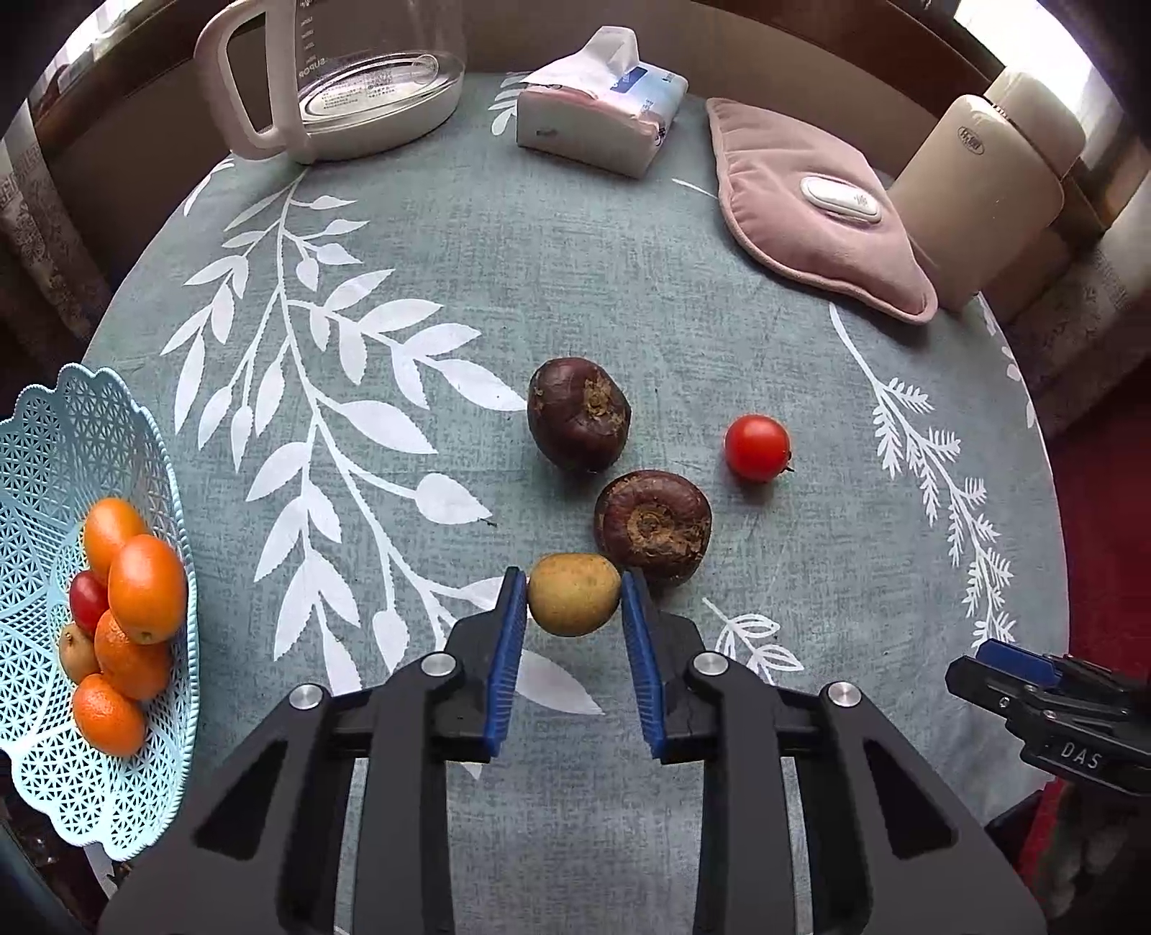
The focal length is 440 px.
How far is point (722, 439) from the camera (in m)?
0.185
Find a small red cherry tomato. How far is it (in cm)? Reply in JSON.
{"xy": [756, 447], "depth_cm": 16.4}
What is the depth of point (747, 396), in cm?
19.3
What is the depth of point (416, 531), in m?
0.156
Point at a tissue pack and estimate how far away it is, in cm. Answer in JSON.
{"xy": [601, 100], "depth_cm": 20.0}
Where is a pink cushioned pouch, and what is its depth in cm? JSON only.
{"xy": [813, 209], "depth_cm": 21.8}
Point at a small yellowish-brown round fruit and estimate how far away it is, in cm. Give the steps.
Pixel: (573, 593)
Endpoints: (574, 553), (574, 637)
Apparent size = 637 - 553 = 84 px
Physical size: about 2.4 cm
Depth = focal length * physical size / apparent size = 440 * 2.4 / 84 = 12.6 cm
